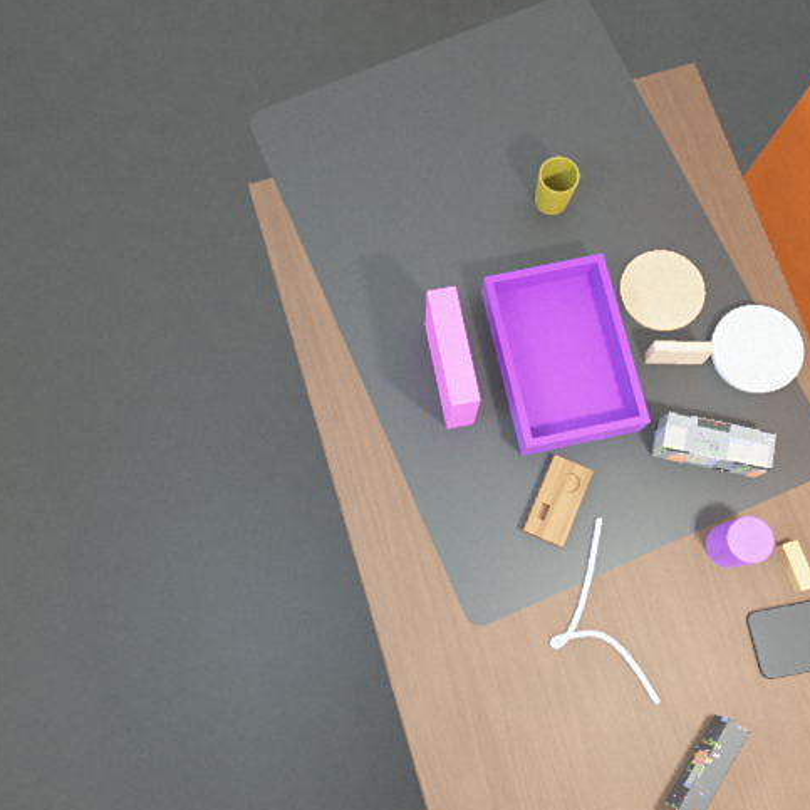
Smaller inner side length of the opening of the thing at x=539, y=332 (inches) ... 4.6 inches
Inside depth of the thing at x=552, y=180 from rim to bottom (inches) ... 2.1 inches
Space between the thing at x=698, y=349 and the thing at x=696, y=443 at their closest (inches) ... 2.7 inches
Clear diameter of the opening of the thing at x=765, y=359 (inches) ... 3.8 inches
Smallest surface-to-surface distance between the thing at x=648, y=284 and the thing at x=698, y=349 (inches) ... 1.1 inches
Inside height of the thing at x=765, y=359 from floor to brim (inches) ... 0.5 inches
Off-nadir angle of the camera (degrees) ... 15°
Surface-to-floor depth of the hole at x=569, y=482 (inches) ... 0.2 inches
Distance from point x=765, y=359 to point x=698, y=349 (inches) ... 3.8 inches
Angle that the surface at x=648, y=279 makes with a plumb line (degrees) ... 90°
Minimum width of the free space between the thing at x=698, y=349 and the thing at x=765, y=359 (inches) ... 0.4 inches
